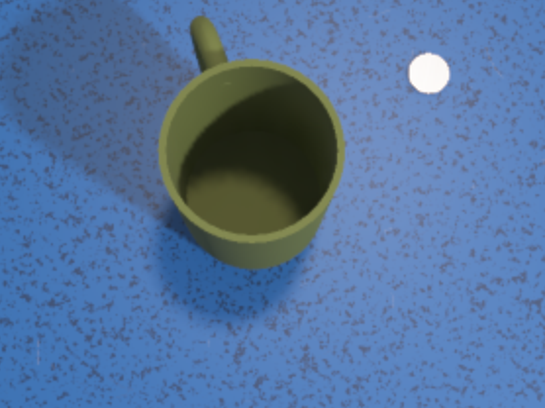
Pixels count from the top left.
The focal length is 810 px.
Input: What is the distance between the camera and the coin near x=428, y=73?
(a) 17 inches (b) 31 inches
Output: (a)
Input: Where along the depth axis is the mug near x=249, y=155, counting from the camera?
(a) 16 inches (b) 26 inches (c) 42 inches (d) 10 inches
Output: (a)
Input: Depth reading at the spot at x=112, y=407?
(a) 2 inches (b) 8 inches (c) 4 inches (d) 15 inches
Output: (d)
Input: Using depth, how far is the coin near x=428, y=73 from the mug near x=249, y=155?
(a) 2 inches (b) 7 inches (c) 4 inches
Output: (c)
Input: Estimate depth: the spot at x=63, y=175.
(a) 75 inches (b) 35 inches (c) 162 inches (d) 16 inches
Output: (d)
